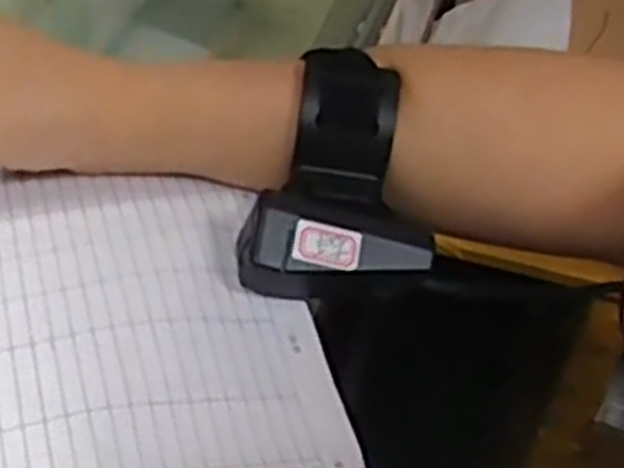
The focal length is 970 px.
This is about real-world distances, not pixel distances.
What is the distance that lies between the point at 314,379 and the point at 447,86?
0.117m

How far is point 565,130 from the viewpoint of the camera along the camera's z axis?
0.345 meters

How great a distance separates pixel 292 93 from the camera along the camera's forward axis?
35.4 cm

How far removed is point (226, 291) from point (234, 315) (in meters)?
0.011

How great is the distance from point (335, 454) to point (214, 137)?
0.123m

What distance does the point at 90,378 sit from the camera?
31.4 cm

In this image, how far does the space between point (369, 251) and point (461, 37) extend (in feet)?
1.864

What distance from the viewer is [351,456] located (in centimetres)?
32.6

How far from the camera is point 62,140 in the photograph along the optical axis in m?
0.360

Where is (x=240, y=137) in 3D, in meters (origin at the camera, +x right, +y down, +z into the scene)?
(-0.026, -0.036, 0.361)

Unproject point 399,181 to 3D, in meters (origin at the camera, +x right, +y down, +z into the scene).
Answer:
(0.033, -0.020, 0.369)

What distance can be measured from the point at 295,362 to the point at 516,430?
581mm

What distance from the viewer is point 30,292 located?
1.119 ft

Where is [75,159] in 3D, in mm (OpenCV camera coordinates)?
(-89, -28, 370)

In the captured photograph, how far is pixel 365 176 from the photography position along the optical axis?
1.192 ft

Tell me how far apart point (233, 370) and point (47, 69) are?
0.413ft

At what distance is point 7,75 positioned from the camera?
13.65 inches

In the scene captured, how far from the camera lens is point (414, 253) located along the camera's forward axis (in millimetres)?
362
